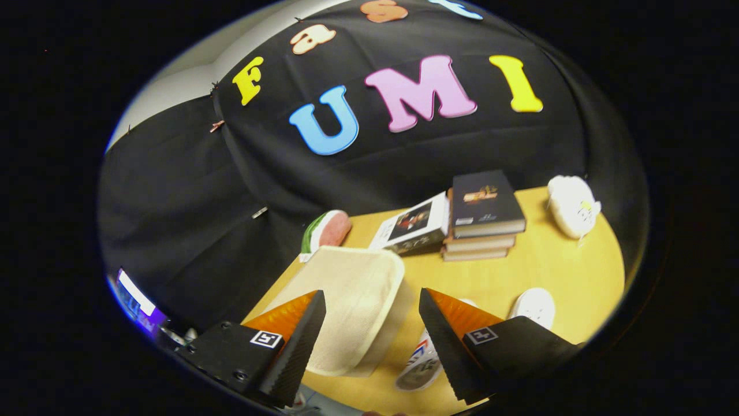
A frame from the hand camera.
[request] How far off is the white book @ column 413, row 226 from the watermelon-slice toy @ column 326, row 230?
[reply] 319 millimeters
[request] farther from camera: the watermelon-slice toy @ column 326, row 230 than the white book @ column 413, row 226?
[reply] Yes
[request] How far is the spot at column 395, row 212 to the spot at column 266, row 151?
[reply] 762 millimeters
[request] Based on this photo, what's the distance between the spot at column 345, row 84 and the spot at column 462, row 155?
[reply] 581 millimeters
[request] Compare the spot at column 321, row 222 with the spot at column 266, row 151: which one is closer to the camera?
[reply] The spot at column 321, row 222
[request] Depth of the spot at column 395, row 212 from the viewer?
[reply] 795 millimeters
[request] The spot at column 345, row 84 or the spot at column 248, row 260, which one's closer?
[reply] The spot at column 345, row 84
